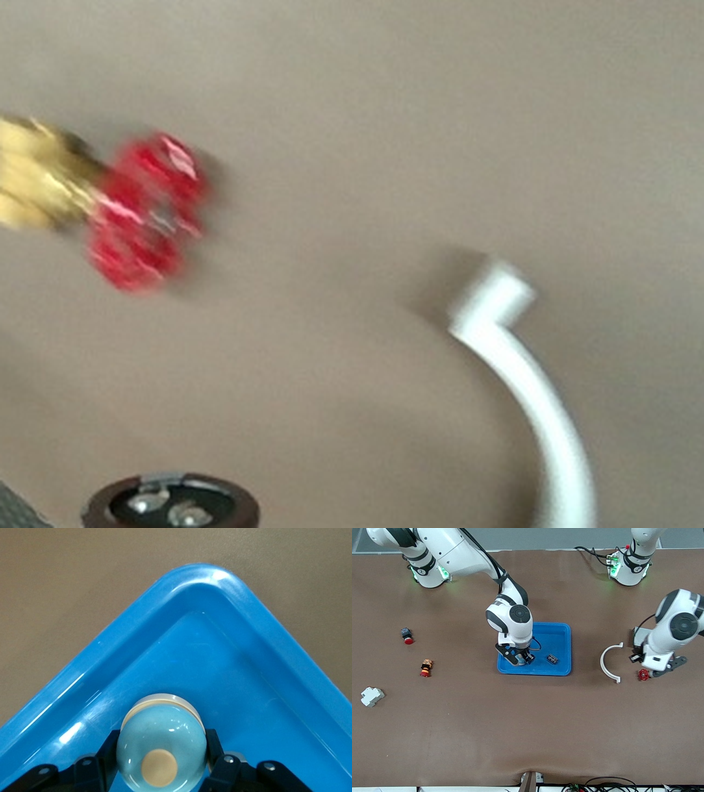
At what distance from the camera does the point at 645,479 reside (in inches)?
12.03

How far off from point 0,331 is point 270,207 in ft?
0.38

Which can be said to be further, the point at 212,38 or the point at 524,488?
the point at 524,488

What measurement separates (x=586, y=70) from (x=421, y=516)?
16.3 centimetres

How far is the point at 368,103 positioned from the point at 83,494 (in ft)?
0.60

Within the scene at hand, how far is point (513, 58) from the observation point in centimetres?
28.2

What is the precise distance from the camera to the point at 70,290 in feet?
0.99

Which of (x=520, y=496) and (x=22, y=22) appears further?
(x=520, y=496)

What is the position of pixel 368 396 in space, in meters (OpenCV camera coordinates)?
(0.005, 0.048, 0.303)

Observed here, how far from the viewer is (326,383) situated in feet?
0.99

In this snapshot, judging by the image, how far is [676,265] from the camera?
292mm

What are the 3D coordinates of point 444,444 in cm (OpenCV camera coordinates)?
(3.2, 6.5, 30.6)

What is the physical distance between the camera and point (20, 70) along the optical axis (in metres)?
0.29

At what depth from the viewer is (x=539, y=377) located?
0.29 meters

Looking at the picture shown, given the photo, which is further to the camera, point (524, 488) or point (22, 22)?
point (524, 488)

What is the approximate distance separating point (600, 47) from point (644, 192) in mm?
48

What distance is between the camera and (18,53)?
11.25 inches

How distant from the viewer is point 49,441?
31.2 cm

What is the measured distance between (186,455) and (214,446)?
0.46 inches

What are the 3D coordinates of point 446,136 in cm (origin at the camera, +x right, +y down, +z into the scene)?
(3.0, -4.2, 28.7)

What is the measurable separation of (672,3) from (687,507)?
0.551 feet
